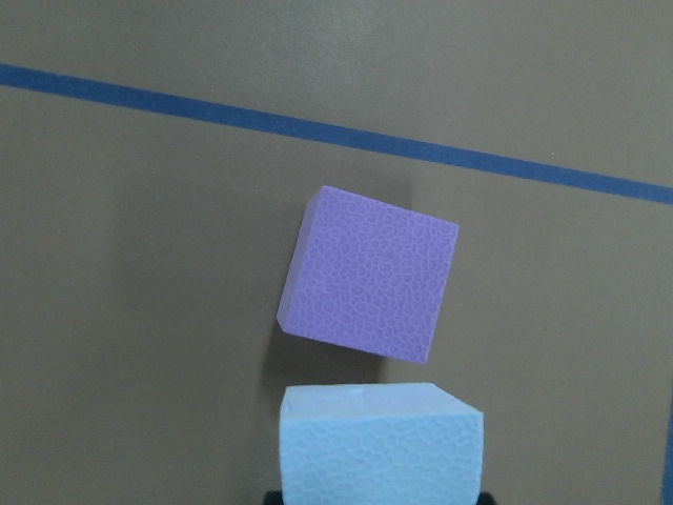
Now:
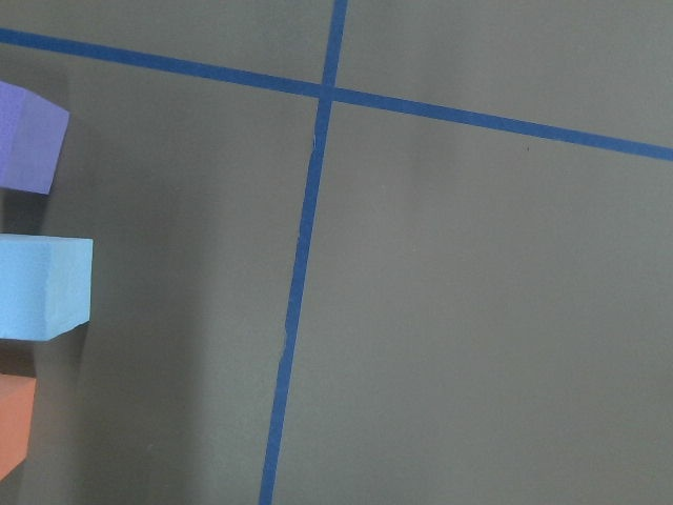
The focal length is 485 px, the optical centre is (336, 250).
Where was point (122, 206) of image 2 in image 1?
[475, 354]
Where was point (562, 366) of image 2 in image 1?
out of view
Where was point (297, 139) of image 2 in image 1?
[670, 260]
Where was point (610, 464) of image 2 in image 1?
out of view
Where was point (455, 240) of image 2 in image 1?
out of view
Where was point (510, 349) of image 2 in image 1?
out of view
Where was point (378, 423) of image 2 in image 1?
out of view
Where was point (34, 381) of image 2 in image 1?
out of view
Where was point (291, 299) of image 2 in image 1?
[665, 460]
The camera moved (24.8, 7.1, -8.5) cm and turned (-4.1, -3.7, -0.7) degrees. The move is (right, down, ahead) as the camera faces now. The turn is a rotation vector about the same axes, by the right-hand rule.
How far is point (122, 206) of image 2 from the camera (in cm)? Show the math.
Match in image 1: (475, 354)
Lens distortion: small
Corrected for the turn = (475, 354) rotated by (4.1, 3.7, 0.7) degrees = (506, 322)
Parallax in x = 506 - 122 = 384 px
Pixels from centre = 506 - 336 = 170 px
Depth = (focal length * move right - pixels from centre * move ahead) / parallax = (485 * 24.8 - 170 * (-8.5)) / 384 = (12028 - (-1445)) / 384 = 13473 / 384 = 35.1 cm
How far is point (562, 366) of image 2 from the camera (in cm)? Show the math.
Match in image 1: out of view, so can't triangulate
Depth by eye ≈ 39.6 cm
